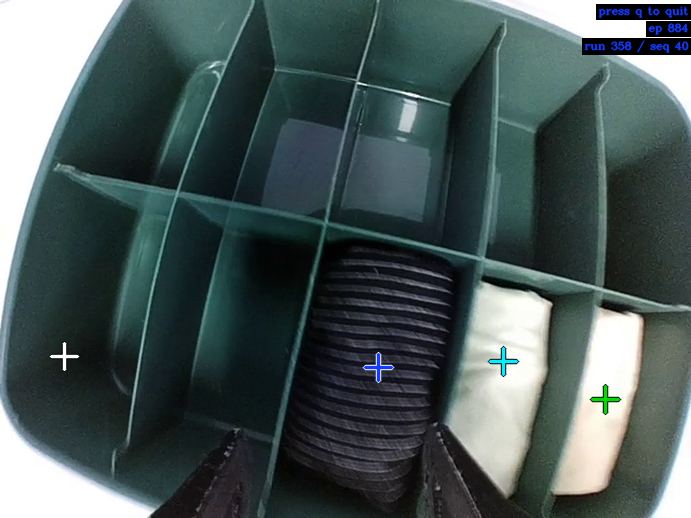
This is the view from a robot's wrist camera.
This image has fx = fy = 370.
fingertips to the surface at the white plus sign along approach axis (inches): 1.9
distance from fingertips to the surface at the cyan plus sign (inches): 3.6
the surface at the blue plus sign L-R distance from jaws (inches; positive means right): 0.6
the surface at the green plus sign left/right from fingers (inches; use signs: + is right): 5.1
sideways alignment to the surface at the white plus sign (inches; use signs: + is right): -5.3
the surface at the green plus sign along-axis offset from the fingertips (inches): 1.2
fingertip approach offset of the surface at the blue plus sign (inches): 1.5
